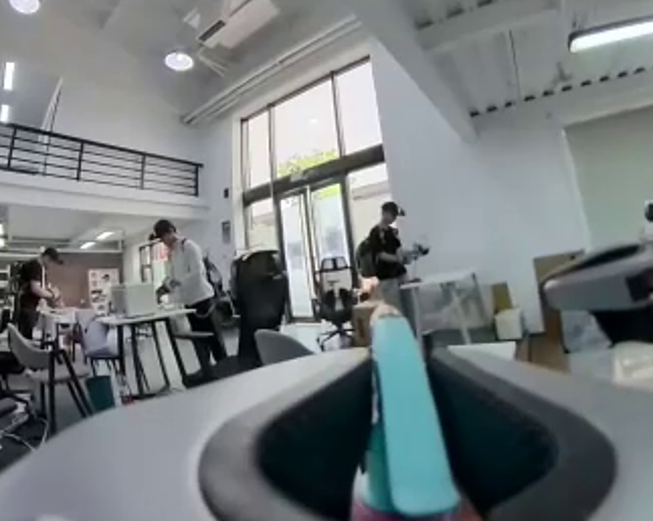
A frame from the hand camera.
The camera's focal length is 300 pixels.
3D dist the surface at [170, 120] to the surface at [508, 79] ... 6.87 m
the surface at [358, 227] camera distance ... 4.94 m
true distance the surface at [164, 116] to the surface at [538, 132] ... 7.32 m
